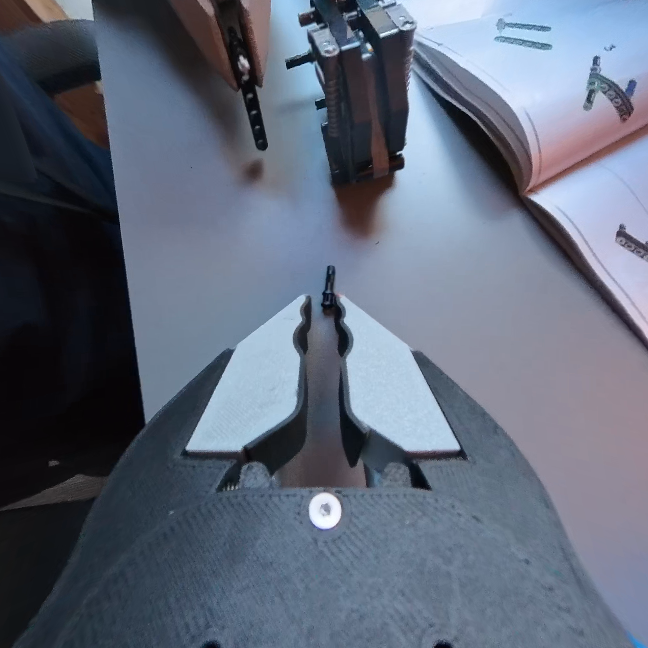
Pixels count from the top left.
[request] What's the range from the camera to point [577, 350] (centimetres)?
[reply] Its depth is about 13.9 centimetres.
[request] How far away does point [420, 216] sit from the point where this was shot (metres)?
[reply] The depth is 0.161 metres.
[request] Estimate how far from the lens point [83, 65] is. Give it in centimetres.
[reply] Point [83, 65] sits about 32.2 centimetres away.
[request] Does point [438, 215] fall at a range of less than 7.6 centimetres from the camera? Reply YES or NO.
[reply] NO
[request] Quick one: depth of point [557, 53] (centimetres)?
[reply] Roughly 14.7 centimetres from the viewpoint.
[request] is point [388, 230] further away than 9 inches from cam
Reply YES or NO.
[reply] NO
